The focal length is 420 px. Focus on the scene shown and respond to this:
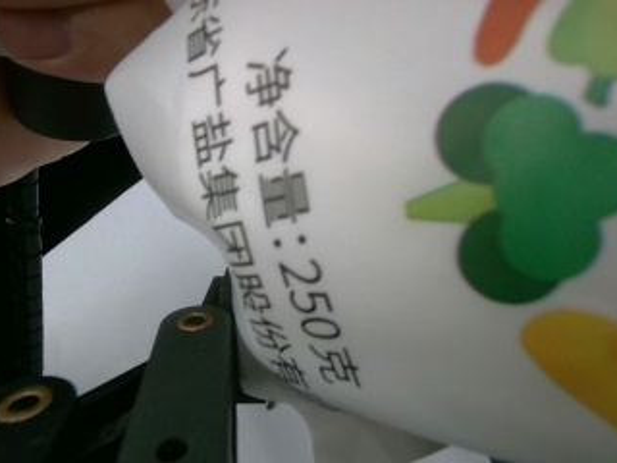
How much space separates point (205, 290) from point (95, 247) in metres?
0.155

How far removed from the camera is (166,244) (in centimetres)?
31.2

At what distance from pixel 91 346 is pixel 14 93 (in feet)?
0.661

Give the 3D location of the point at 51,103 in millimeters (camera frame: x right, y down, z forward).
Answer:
(-68, -34, 109)

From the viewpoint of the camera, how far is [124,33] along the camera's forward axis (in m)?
0.093

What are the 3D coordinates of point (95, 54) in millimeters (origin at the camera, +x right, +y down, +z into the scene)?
(-48, -40, 94)

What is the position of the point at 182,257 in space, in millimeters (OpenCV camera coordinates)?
(-88, 18, 291)

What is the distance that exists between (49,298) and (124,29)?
12.07 inches

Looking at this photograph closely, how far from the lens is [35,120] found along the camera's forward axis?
11.2 cm

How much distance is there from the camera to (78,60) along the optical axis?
0.094 metres

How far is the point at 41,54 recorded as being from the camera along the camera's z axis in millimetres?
91

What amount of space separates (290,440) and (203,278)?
0.408 feet

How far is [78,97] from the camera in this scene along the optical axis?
0.109 meters

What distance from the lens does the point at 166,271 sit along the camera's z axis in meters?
0.288

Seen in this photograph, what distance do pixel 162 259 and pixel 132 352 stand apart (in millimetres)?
73

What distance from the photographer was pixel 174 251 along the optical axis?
0.983ft

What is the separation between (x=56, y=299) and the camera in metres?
0.325
